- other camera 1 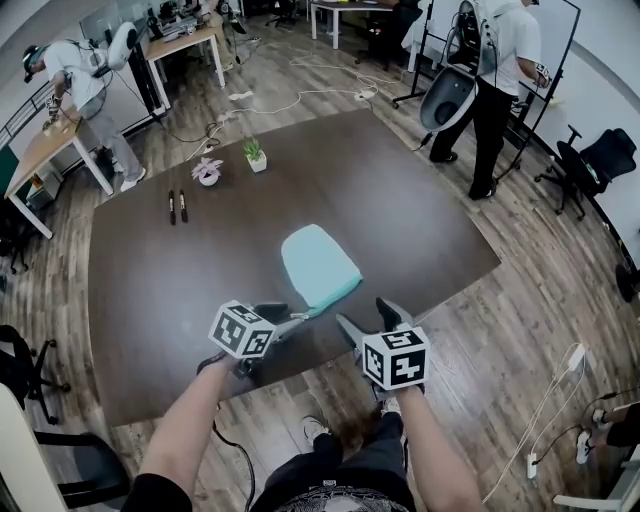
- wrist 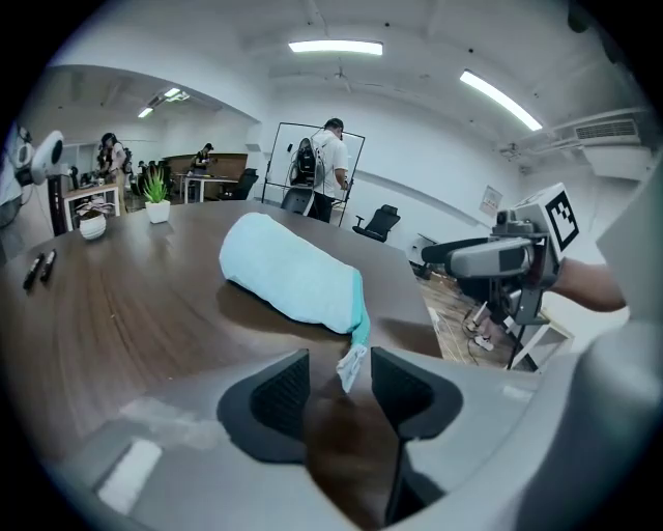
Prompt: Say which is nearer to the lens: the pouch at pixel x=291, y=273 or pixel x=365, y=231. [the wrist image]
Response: the pouch at pixel x=291, y=273

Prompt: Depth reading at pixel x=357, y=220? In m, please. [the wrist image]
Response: 2.93 meters

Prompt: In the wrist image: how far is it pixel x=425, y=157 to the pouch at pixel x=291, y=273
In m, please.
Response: 3.29 meters

